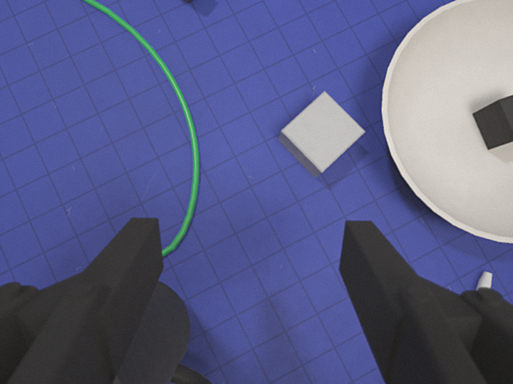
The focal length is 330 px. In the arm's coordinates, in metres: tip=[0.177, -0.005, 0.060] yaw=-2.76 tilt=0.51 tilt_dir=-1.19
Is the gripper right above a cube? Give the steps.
Cube: at (496, 122)
Spot straight below the gripper: (252, 238)
Gap right in the image ≈ 0.154 m
Gap up in the image ≈ 0.075 m
Image right, in the arm's axes = (cos(yaw), sin(yaw)) = (cos(-2.76), sin(-2.76)) = (-0.928, -0.372)
Image up, in the arm's axes = (-sin(yaw), cos(yaw)) = (0.372, -0.928)
Move = gap right × image right + gap up × image up = 0.154 × (-0.928, -0.372) + 0.075 × (0.372, -0.928) = (-0.115, -0.127) m
New position = tip + move = (0.177, -0.005) + (-0.115, -0.127) = (0.062, -0.132) m
Length of the move = √((-0.115)² + (-0.127)²) = 0.171 m
Lined up (within 0.02 m)? 0.171 ≥ 0.02, so no
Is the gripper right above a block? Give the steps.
Block: at (320, 134)
Spot straight below the gripper: (252, 238)
Gap right in the image ≈ 0.041 m
Gap up in the image ≈ 0.064 m
Image right, in the arm's axes = (cos(yaw), sin(yaw)) = (cos(-2.76), sin(-2.76)) = (-0.928, -0.372)
Image up, in the arm's axes = (-sin(yaw), cos(yaw)) = (0.372, -0.928)
Move = gap right × image right + gap up × image up = 0.041 × (-0.928, -0.372) + 0.064 × (0.372, -0.928) = (-0.014, -0.075) m
New position = tip + move = (0.177, -0.005) + (-0.014, -0.075) = (0.163, -0.080) m
Length of the move = √((-0.014)² + (-0.075)²) = 0.076 m
Lined up (within 0.02 m)? 0.076 ≥ 0.02, so no
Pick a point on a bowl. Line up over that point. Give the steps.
Bowl: at (442, 120)
Spot straight below the gripper: (252, 238)
Gap right in the image ≈ 0.129 m
Gap up in the image ≈ 0.082 m
Image right, in the arm's axes = (cos(yaw), sin(yaw)) = (cos(-2.76), sin(-2.76)) = (-0.928, -0.372)
Image up, in the arm's axes = (-sin(yaw), cos(yaw)) = (0.372, -0.928)
Move = gap right × image right + gap up × image up = 0.129 × (-0.928, -0.372) + 0.082 × (0.372, -0.928) = (-0.089, -0.124) m
New position = tip + move = (0.177, -0.005) + (-0.089, -0.124) = (0.088, -0.129) m
Length of the move = √((-0.089)² + (-0.124)²) = 0.153 m
Lined up already (within 0.02 m)? 0.153 ≥ 0.02, so no
